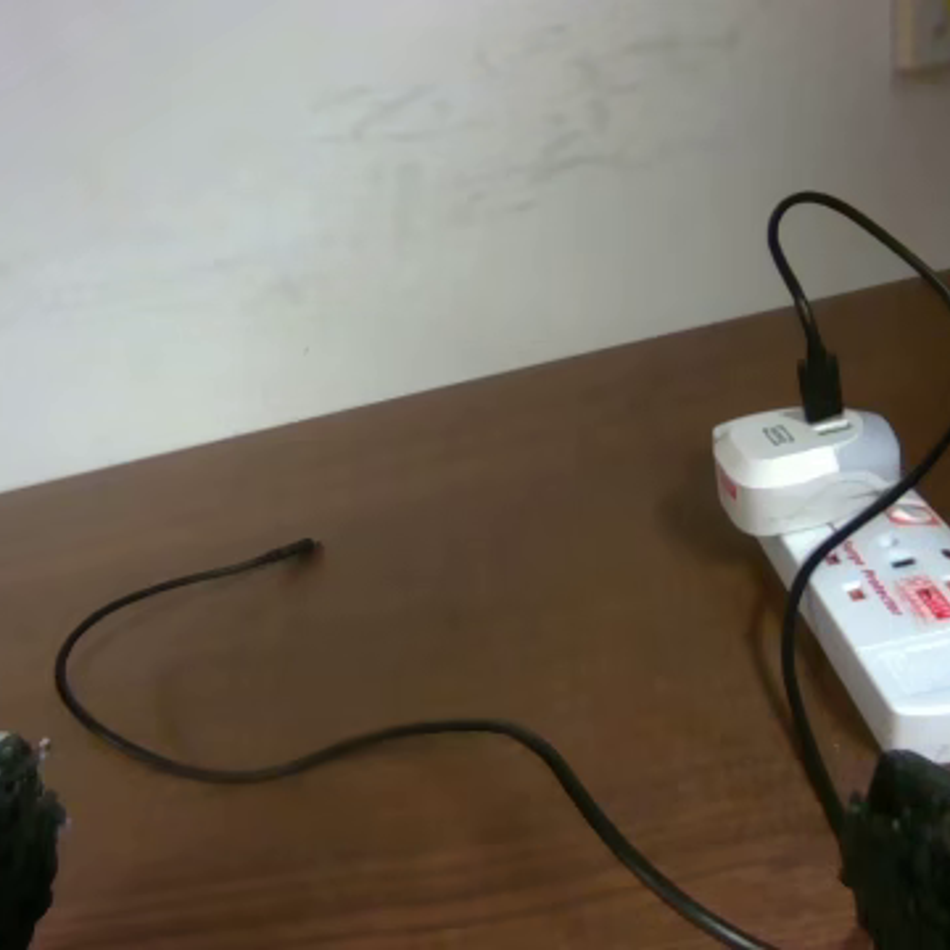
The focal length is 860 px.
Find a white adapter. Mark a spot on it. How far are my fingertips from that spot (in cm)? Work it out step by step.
Where the fingertips would meet: pixel (457, 787), depth ≈ 9.5 cm
White adapter: pixel (803, 473), depth ≈ 34.1 cm
Forward = object depth − fingertip depth = 34.1 − 9.5 = 24.6 cm
Right of the fingertips ≈ 13.7 cm
Down from the fingertips ≈ -3.4 cm
Straight-line distance = √(forward² + right² + down²) = √(24.6² + 13.7² + (-3.4)²) = 28.4 cm
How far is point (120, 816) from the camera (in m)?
0.34
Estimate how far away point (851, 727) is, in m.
0.29
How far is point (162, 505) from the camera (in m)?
0.57
